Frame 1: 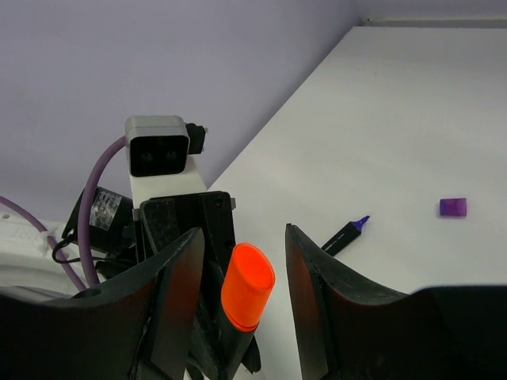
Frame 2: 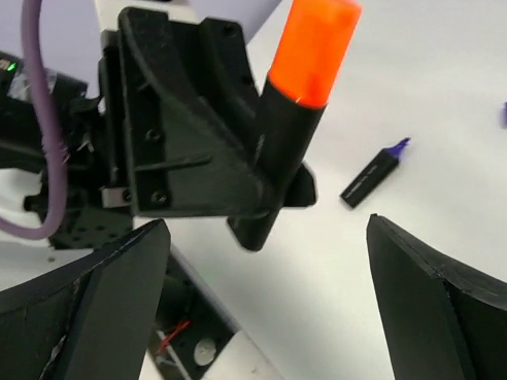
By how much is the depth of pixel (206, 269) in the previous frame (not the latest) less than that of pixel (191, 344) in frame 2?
11.0 inches
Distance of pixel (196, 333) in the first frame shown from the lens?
7.1 inches
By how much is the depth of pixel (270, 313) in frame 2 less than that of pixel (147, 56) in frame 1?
6.3 inches
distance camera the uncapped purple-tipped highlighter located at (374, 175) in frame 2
17.1 inches
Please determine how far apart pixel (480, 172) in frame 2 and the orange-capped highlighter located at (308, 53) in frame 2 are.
12.9 inches
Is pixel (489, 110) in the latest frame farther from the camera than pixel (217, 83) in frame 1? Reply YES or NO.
NO
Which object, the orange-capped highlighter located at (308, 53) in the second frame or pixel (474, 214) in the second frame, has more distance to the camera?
pixel (474, 214) in the second frame
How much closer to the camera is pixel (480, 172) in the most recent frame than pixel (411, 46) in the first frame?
10.0 inches
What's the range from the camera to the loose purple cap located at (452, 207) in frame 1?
16.3 inches
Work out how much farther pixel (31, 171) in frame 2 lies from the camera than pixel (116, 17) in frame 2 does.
2.8 inches
